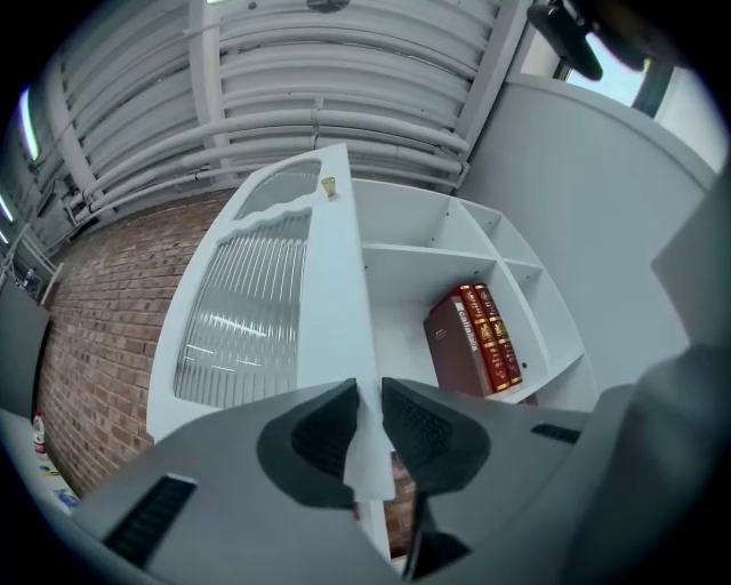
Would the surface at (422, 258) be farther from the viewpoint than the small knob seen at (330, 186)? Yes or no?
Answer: Yes.
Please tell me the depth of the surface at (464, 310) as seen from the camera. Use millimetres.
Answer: 382 millimetres.
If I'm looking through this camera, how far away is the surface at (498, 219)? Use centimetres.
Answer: 62 centimetres.
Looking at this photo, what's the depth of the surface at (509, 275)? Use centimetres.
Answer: 37 centimetres.
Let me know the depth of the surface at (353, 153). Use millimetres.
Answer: 872 millimetres.
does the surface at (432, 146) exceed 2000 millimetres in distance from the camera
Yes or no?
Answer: No.
